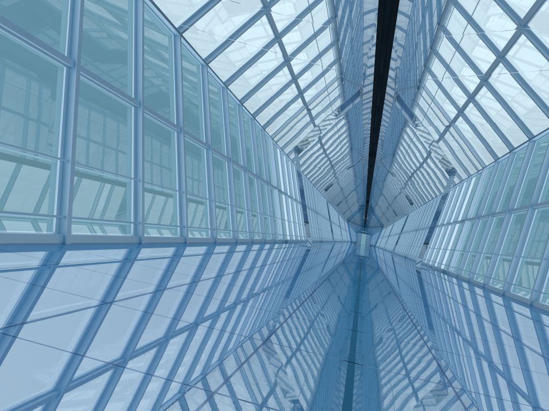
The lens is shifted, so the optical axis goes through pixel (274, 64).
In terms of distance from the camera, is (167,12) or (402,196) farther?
(402,196)

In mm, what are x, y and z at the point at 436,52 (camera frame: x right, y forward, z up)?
(2646, 7406, 198)

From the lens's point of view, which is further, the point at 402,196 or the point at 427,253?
the point at 402,196

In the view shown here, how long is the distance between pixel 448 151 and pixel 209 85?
916 inches

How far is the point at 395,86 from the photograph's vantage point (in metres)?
9.01

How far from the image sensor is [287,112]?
14608mm

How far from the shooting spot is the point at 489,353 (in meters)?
3.44

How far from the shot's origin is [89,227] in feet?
111

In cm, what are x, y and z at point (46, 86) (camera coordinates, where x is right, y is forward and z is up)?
(-2159, 4296, -215)

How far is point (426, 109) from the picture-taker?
420 inches

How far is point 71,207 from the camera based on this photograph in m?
5.54

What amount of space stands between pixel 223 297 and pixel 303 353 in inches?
56.4

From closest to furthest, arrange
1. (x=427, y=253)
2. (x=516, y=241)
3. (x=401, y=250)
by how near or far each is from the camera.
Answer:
(x=427, y=253), (x=516, y=241), (x=401, y=250)

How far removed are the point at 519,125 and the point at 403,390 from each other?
1183cm

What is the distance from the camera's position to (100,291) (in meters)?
3.09

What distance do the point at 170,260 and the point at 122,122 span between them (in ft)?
109

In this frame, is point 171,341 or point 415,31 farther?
point 415,31

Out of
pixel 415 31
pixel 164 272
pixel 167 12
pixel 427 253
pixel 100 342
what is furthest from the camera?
pixel 427 253

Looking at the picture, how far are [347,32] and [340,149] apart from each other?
11090 mm

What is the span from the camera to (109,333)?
220cm

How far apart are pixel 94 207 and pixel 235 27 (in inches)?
1205

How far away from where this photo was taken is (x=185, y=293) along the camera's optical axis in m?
3.60

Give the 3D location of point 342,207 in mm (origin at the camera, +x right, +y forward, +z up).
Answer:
(8371, 56024, -17690)
